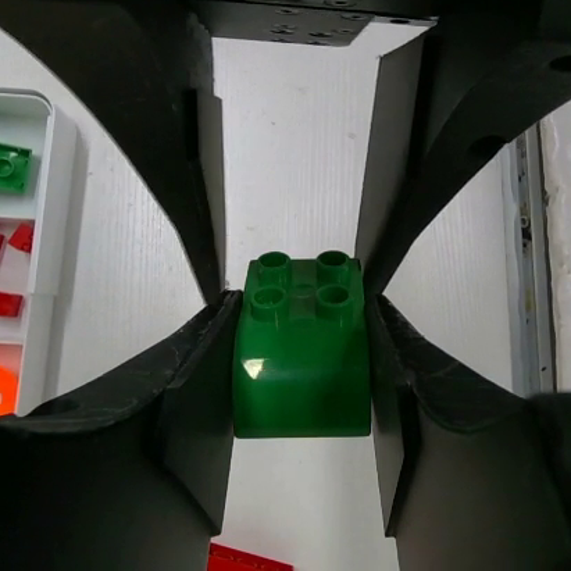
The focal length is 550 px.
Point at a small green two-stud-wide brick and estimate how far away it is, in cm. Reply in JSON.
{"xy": [302, 348], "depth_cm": 12.5}
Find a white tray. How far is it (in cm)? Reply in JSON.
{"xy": [18, 118], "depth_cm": 38.4}
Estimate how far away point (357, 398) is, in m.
0.124
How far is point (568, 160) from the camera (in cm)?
41.9
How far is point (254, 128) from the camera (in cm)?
40.6
